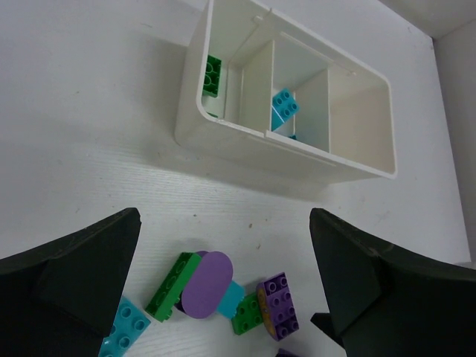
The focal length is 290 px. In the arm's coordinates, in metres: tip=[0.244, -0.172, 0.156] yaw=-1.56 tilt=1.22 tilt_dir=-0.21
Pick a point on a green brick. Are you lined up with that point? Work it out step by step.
Green brick: at (167, 295)
Spot straight below the gripper: (150, 236)
Offset right in the picture ≈ 0.009 m
Offset up in the picture ≈ -0.051 m
Picture right, in the arm's axes = (cos(yaw), sin(yaw)) = (cos(-1.56), sin(-1.56)) = (0.011, -1.000)
Picture up, in the arm's axes = (-sin(yaw), cos(yaw)) = (1.000, 0.011)
Move = offset right × picture right + offset up × picture up = 0.009 × (0.011, -1.000) + (-0.051) × (1.000, 0.011) = (-0.051, -0.010) m
Target = tip + move = (0.244, -0.172) + (-0.051, -0.010) = (0.193, -0.182) m
Length of the move = √((-0.051)² + (-0.010)²) = 0.052 m
Lined up (within 0.02 m)? 0.052 ≥ 0.02, so no
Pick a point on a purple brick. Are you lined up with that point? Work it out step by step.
Purple brick: at (275, 299)
Spot straight below the gripper: (150, 236)
Offset right in the picture ≈ 0.126 m
Offset up in the picture ≈ -0.062 m
Picture right, in the arm's axes = (cos(yaw), sin(yaw)) = (cos(-1.56), sin(-1.56)) = (0.011, -1.000)
Picture up, in the arm's axes = (-sin(yaw), cos(yaw)) = (1.000, 0.011)
Move = offset right × picture right + offset up × picture up = 0.126 × (0.011, -1.000) + (-0.062) × (1.000, 0.011) = (-0.061, -0.127) m
Target = tip + move = (0.244, -0.172) + (-0.061, -0.127) = (0.183, -0.299) m
Length of the move = √((-0.061)² + (-0.127)²) = 0.141 m
Lined up (within 0.02 m)? 0.141 ≥ 0.02, so no
